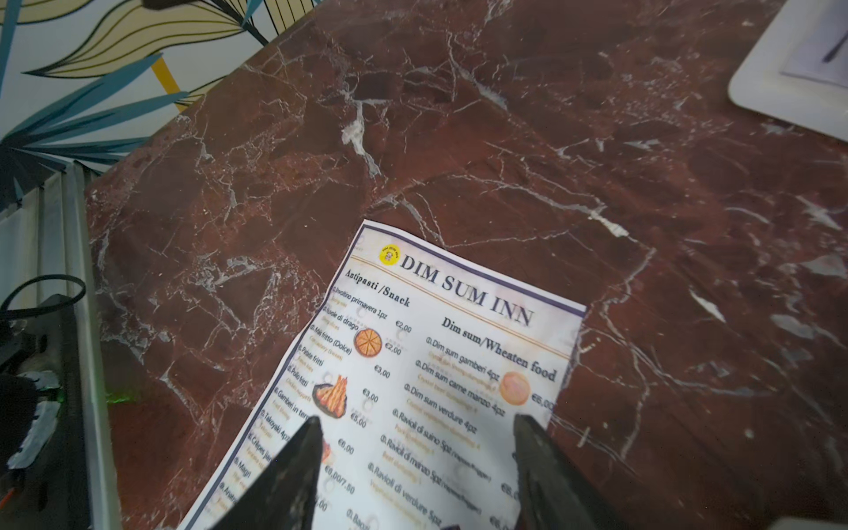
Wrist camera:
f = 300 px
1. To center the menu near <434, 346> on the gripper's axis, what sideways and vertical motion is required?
right by 0.008 metres, then down by 0.023 metres
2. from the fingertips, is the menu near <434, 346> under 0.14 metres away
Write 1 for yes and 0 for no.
1
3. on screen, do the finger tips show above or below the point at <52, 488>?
above
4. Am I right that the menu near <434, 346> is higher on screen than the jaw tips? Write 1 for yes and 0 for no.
1
